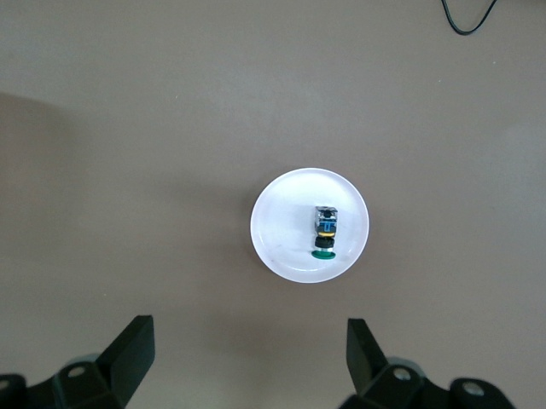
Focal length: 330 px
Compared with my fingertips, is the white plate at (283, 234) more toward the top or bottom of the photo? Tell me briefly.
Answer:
The white plate at (283, 234) is nearer the top of the photo than the fingertips.
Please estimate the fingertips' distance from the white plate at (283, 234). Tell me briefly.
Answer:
approx 37.2 cm
